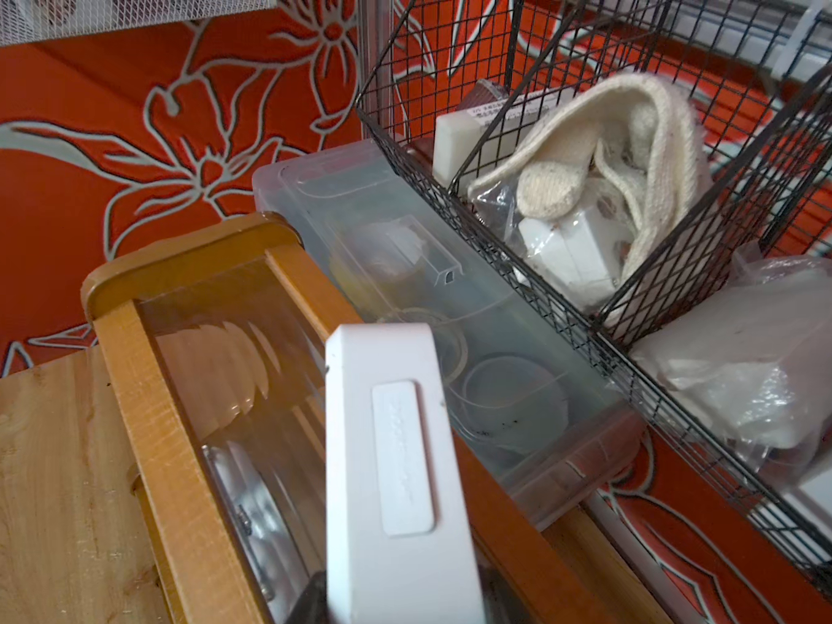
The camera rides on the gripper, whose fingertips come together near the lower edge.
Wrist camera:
For the arm to point straight at the clock at [398, 486], its up/down shift in the gripper's own frame is 2.4 cm up.
In the pointing direction, the distance still to close between the jaws and the clock at [398, 486] is 0.7 cm.
Centering the tool tip on the clock at [398, 486] calls for a sideways translation of 0.2 cm to the left.
